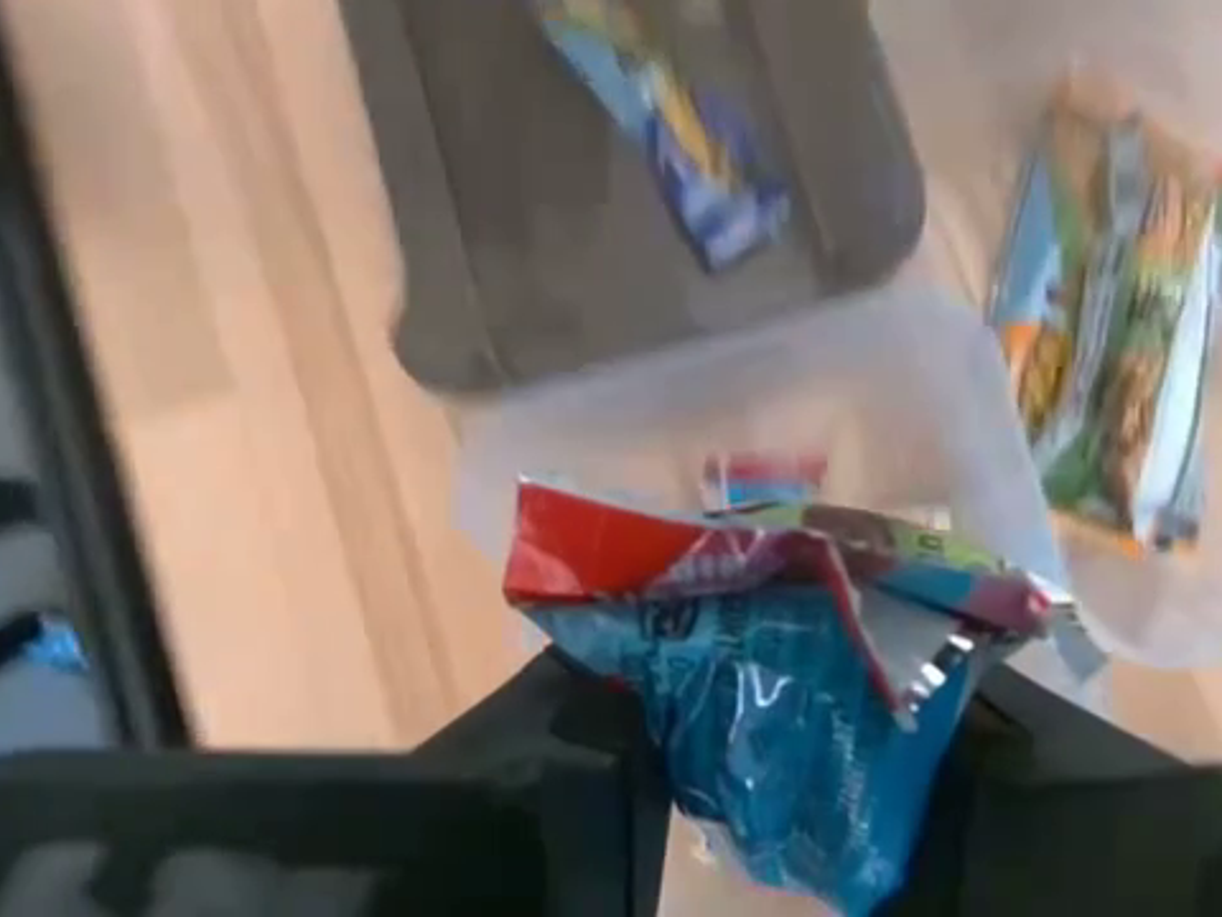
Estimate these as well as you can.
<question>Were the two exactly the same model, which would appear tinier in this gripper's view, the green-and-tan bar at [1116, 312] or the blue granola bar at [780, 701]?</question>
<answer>the green-and-tan bar</answer>
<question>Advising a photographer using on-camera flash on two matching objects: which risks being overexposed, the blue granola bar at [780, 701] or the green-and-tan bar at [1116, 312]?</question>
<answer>the blue granola bar</answer>
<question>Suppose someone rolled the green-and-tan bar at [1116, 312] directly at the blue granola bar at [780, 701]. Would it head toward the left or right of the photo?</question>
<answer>left</answer>
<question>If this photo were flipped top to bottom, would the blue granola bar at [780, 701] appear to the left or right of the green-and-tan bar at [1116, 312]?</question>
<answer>left</answer>
